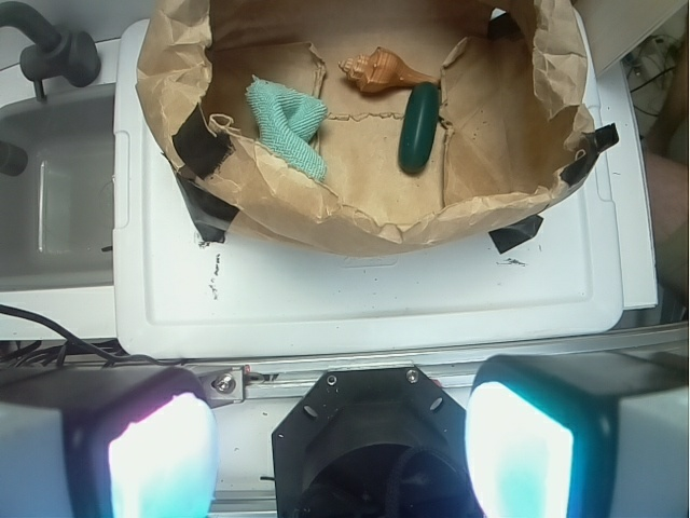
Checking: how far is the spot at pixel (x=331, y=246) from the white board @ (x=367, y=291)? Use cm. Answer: 10.7
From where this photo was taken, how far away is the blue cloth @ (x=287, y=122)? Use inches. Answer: 9.4
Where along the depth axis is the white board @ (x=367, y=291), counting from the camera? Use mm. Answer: 277
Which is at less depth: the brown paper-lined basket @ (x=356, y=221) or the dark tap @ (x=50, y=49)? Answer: brown paper-lined basket
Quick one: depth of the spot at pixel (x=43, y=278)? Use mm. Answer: 301
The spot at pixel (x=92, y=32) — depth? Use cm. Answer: 29.4
